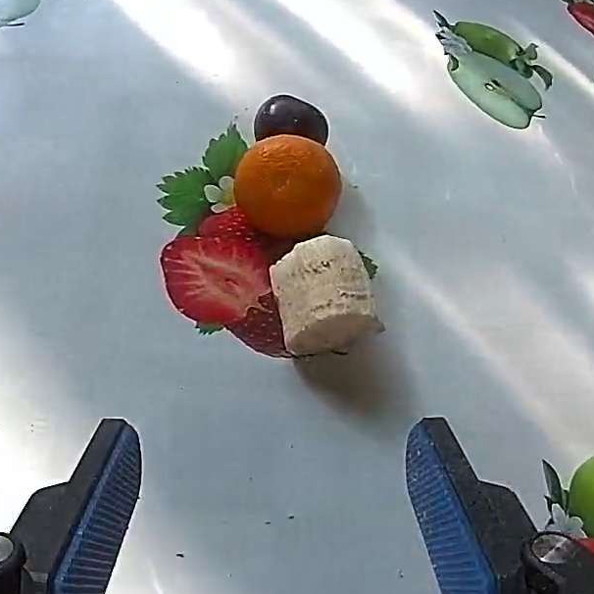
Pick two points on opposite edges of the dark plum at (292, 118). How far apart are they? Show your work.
Actual span: about 2.7 cm
Endpoints: (255, 116), (328, 121)
Span in pixels = sqrt((328 - 255)^2 + (121 - 116)^2) = 73 px
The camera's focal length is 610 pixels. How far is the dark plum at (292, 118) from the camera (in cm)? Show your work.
Depth = focal length * actual span / span in pixels = 610 * 2.7 / 73 = 22.6 cm
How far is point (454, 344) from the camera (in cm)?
20.9
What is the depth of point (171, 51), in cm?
25.2
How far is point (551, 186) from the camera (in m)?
0.27
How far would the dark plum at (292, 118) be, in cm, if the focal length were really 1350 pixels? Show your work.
Depth = focal length * actual span / span in pixels = 1350 * 2.7 / 73 = 49.9 cm
